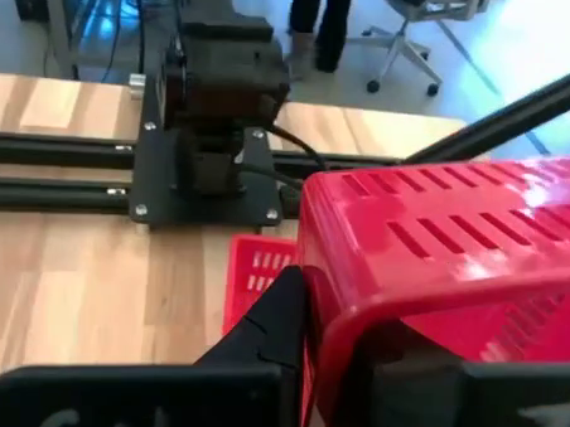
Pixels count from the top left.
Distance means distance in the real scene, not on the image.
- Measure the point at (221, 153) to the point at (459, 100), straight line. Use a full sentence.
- Measured point to point, the point at (221, 153) and the point at (459, 100) are 205 cm apart.
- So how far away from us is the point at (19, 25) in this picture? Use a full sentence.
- From where the picture was taken, the point at (19, 25) is about 181 cm away.
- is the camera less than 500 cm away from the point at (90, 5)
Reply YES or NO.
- YES
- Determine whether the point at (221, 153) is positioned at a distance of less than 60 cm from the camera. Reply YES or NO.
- YES
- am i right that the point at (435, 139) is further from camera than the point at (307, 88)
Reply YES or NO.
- NO
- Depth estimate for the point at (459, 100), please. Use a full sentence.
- The camera sees the point at (459, 100) at a depth of 206 cm.
